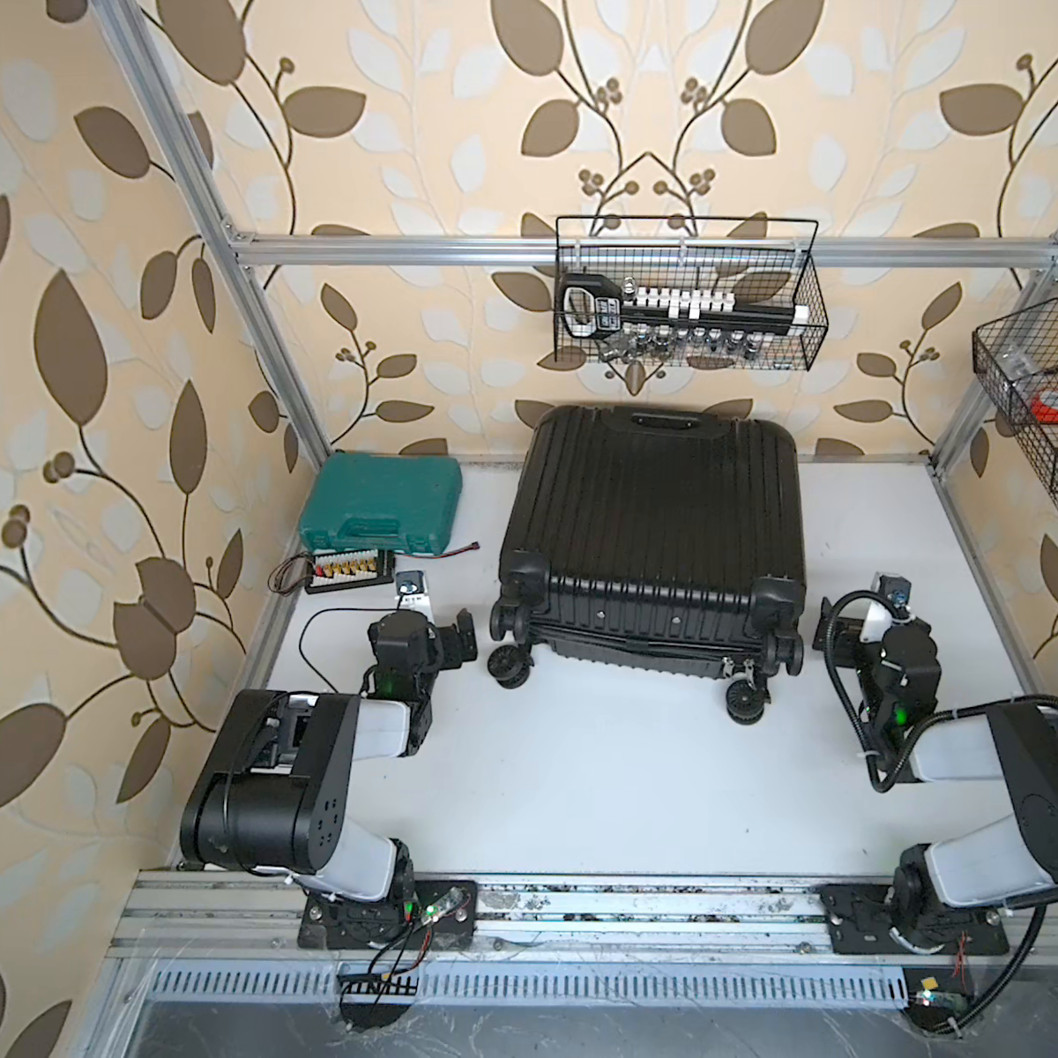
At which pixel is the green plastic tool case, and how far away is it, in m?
(352, 502), 1.134 m
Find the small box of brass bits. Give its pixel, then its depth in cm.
(330, 570), 105.7 cm
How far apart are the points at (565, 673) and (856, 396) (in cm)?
71.2
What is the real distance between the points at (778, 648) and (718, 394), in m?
0.545
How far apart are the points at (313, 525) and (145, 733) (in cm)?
38.6
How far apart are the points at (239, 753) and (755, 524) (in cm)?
63.8
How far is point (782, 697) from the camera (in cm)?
92.3
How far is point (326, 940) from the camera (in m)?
0.736
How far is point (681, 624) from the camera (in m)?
0.823
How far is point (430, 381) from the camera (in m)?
1.142
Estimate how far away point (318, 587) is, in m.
1.047
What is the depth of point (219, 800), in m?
0.455
